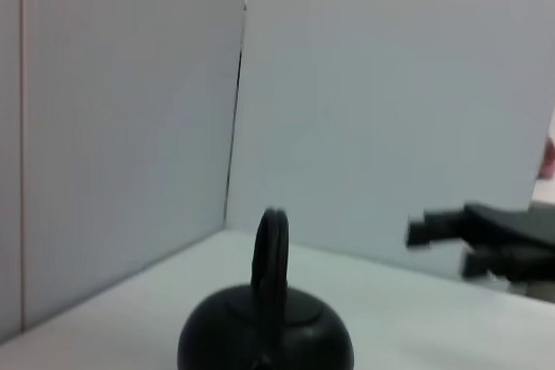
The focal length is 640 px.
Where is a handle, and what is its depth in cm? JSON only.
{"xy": [267, 281], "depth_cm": 41.1}
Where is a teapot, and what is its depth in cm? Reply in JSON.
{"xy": [265, 352], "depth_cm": 40.5}
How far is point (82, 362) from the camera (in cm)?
53.1
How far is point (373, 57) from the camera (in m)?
0.79
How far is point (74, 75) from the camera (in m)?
0.55
